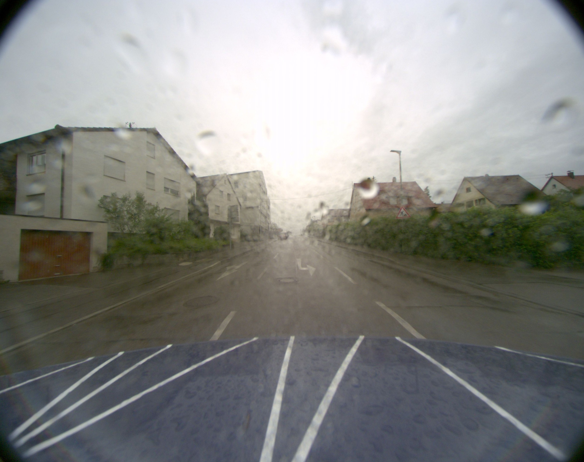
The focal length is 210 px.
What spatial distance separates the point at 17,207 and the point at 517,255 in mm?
28195

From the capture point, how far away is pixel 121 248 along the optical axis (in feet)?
39.1

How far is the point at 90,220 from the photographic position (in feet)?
42.1

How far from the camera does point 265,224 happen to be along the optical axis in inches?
2199

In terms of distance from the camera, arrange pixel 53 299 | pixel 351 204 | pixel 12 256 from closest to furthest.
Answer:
pixel 53 299 → pixel 12 256 → pixel 351 204

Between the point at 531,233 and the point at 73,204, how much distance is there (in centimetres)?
2329

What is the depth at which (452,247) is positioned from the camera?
9.74 metres

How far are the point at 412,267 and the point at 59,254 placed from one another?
16.4 m

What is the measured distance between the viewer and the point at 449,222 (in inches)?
387

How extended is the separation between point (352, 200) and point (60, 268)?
35.7 meters

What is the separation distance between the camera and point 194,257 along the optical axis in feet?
42.0

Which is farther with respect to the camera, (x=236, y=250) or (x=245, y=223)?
(x=245, y=223)

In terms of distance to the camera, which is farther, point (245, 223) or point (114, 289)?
point (245, 223)

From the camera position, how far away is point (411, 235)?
36.6ft

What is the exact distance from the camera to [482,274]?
9.17 m

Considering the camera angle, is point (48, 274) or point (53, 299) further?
point (48, 274)

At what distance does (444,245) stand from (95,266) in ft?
58.7

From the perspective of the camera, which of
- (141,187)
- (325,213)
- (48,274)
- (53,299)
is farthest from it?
(325,213)

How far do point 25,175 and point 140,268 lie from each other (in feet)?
35.6

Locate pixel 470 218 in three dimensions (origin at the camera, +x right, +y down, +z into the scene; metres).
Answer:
(8.13, -0.68, 9.40)

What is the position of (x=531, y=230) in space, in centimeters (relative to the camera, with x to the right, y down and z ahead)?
(1014, -13, 874)

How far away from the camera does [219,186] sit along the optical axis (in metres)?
33.3

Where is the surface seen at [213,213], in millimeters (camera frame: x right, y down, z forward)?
(-12297, -3020, 31502)
